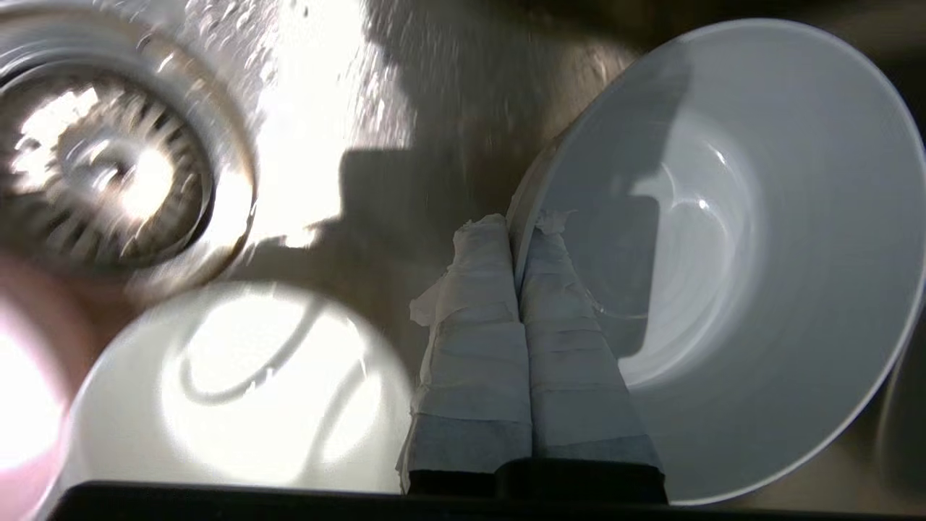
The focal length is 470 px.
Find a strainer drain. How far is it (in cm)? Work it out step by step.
Position in the image: (104, 163)
Edges: (106, 71), (106, 267)
Apparent size = 267 - 71 = 196 px
Real size ≈ 8.2 cm
Depth = focal length * real size / apparent size = 470 * 8.2 / 196 = 19.7 cm
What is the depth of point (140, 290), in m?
0.207
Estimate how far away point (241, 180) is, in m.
0.208
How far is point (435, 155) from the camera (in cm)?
22.3
